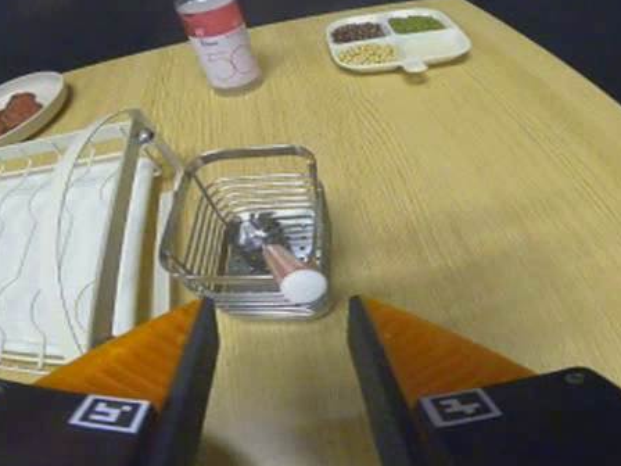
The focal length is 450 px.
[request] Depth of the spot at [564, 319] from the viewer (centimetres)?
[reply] I'd say 24.5 centimetres.
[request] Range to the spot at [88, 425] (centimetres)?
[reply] About 7.3 centimetres from the camera.
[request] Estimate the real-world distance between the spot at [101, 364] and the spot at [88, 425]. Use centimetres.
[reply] Best guess: 3.5 centimetres.
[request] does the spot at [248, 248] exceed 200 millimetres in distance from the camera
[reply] Yes
